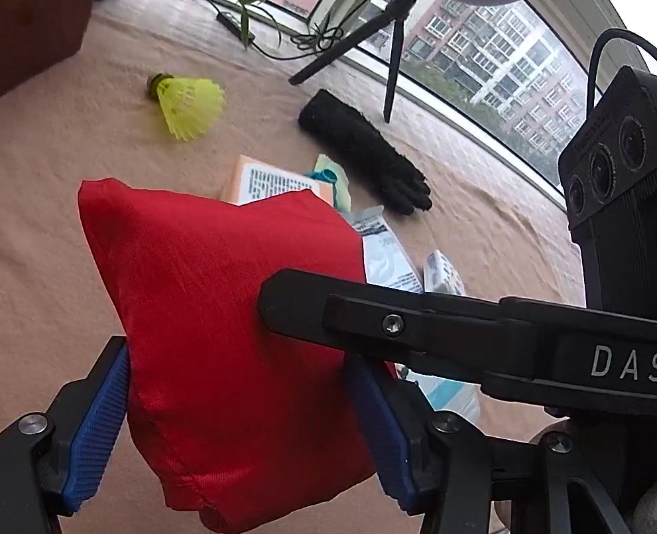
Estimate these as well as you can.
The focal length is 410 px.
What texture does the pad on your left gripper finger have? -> Fine raised ridges
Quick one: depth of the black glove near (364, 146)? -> 43.2 centimetres.
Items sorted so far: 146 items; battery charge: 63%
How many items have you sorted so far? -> 146 items
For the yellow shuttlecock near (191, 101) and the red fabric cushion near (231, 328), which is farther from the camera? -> The yellow shuttlecock.
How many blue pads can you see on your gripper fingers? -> Two
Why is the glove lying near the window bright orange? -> It isn't orange; the glove is black.
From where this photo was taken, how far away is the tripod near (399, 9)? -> 46.2 centimetres.
